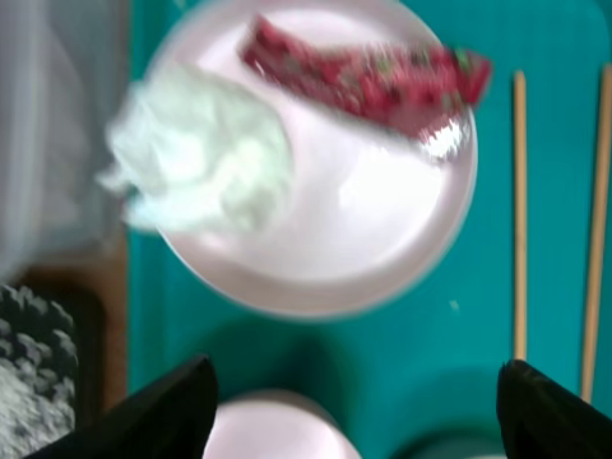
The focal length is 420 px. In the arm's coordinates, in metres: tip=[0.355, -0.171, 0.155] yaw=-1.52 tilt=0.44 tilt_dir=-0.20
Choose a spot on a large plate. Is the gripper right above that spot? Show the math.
Large plate: at (365, 230)
Where the gripper would land: (327, 281)
Error right in the image ≈ 0.023 m
Error up in the image ≈ 0.031 m
Image right, in the arm's axes = (cos(yaw), sin(yaw)) = (cos(-1.52), sin(-1.52)) = (0.051, -0.999)
Image up, in the arm's axes = (-sin(yaw), cos(yaw)) = (0.999, 0.051)
Move = error right × image right + error up × image up = 0.023 × (0.051, -0.999) + 0.031 × (0.999, 0.051) = (0.032, -0.021) m
Goal = tip + move = (0.355, -0.171) + (0.032, -0.021) = (0.387, -0.192) m
Distance to move = √(0.032² + (-0.021)²) = 0.038 m
Lined up (within 0.02 m)? 0.038 ≥ 0.02, so no
